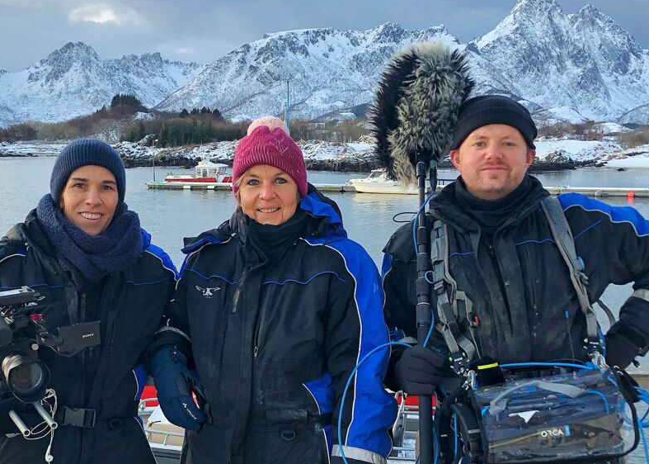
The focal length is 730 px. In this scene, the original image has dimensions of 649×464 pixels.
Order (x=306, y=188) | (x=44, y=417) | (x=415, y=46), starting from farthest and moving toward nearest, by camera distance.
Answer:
(x=415, y=46), (x=306, y=188), (x=44, y=417)

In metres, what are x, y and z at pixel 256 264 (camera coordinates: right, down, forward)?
(-0.24, 0.11, 2.50)

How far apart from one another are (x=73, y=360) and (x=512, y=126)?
1.74 metres

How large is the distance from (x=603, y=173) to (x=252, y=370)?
84416 mm

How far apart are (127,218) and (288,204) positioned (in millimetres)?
615

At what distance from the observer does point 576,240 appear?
2.60 metres

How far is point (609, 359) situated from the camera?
8.49ft

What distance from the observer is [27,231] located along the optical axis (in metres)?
2.54

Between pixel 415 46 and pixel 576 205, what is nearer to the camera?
pixel 576 205

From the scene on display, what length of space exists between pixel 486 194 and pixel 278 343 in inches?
35.2

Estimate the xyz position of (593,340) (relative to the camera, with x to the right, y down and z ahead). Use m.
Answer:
(0.88, 0.35, 2.47)

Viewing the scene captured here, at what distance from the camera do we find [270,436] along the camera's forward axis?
242 centimetres

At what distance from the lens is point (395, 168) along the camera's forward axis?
3202mm

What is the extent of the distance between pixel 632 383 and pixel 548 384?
36cm

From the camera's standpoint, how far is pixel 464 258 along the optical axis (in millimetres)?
2521

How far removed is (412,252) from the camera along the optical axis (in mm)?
2671

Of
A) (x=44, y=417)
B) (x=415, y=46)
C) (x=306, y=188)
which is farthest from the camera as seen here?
(x=415, y=46)

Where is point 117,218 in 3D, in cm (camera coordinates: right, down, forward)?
(-78, -5, 268)

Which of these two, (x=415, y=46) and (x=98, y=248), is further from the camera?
(x=415, y=46)

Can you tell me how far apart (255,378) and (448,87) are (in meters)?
1.38

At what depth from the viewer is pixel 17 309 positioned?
216cm

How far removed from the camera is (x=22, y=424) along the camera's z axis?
2279 mm
